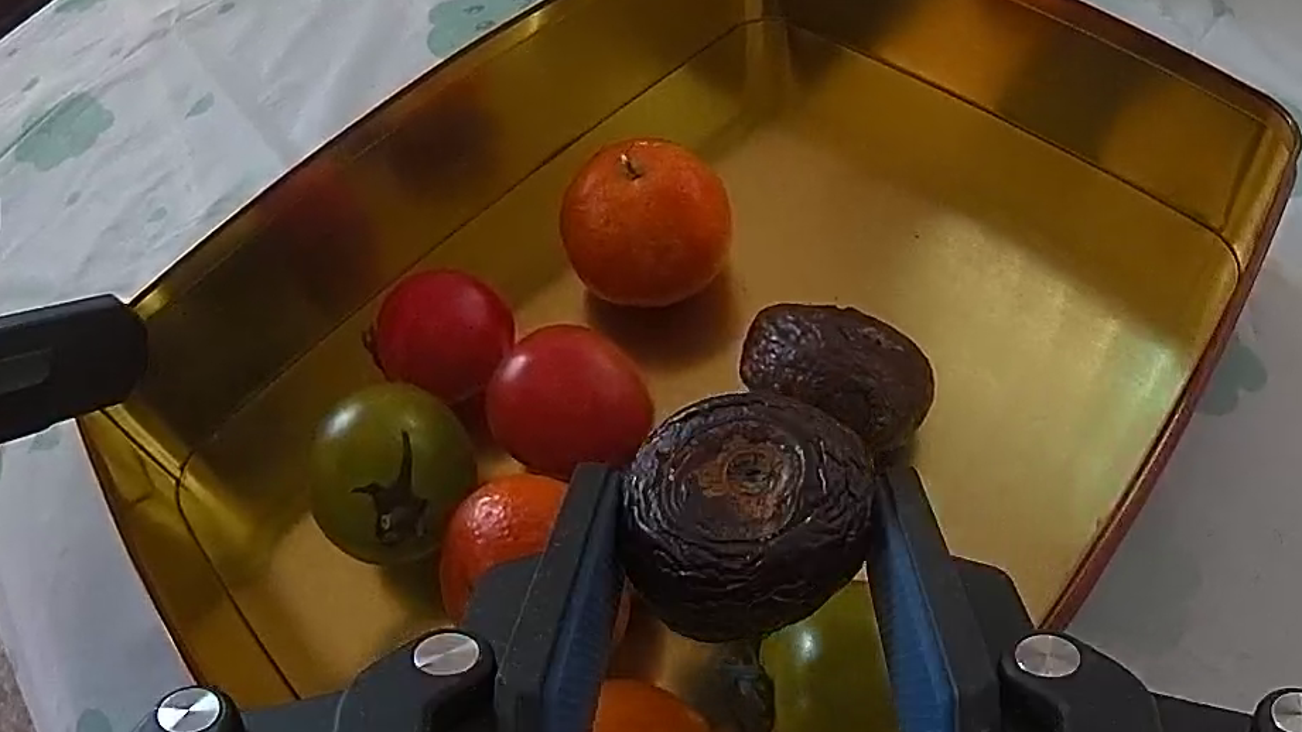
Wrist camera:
I'm wondering whether the wrinkled dark fruit is less wide than 25mm. Answer: No.
How much distance separates the camera from the wrinkled dark fruit? Answer: About 106mm.
